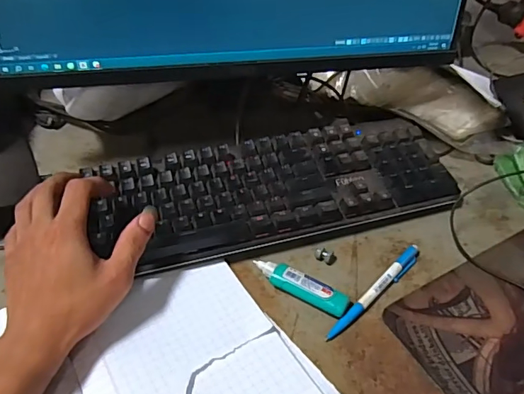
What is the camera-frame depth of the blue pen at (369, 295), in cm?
42.2
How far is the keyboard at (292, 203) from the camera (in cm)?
49.0
